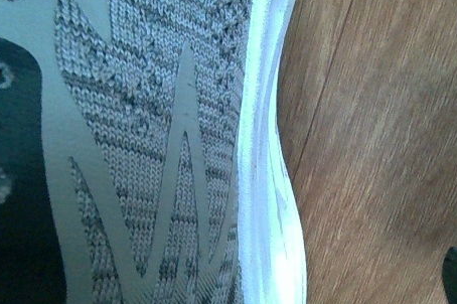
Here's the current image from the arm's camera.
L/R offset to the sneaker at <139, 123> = left: 27mm
